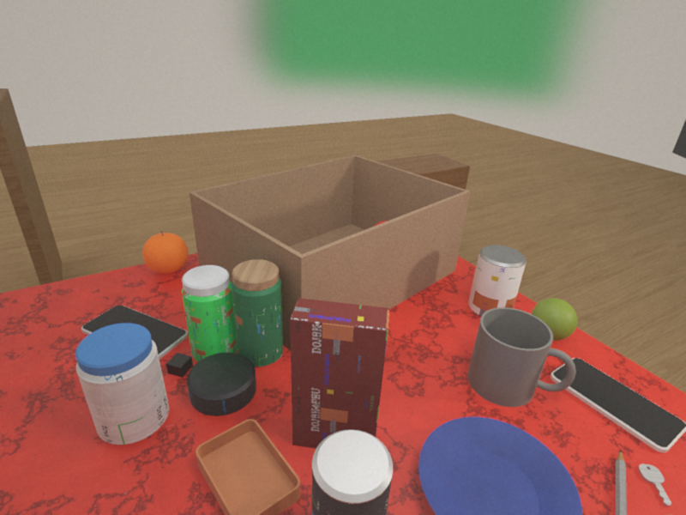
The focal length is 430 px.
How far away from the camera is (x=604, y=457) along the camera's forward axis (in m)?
0.51

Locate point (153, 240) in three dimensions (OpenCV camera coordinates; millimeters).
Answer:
(-344, -30, 786)

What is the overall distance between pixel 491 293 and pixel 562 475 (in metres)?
0.30

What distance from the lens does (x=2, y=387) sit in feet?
1.84

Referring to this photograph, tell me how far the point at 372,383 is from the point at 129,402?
0.26m

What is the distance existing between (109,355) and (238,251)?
25.7 centimetres

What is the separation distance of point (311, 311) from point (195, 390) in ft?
0.68

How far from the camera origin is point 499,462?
1.607 feet

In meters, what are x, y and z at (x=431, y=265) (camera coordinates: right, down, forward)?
(0.164, 0.015, 0.799)

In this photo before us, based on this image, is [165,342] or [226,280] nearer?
[226,280]

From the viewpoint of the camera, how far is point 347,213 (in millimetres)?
1029

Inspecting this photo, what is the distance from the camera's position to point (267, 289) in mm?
556

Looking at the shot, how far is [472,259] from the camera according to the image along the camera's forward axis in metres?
2.47

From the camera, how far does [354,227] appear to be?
1038mm

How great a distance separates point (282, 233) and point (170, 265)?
23.2 cm

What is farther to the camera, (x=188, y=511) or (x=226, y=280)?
(x=226, y=280)

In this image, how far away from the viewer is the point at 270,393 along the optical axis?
570mm

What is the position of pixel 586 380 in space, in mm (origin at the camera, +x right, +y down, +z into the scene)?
(342, 172, 605)

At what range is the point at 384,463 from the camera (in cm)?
35.0

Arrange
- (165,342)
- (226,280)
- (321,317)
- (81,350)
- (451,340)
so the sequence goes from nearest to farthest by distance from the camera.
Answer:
(321,317) < (81,350) < (226,280) < (165,342) < (451,340)

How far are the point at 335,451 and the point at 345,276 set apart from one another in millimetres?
299

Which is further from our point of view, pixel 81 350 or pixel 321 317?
pixel 81 350

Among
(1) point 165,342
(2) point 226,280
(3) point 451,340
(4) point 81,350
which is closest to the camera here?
(4) point 81,350
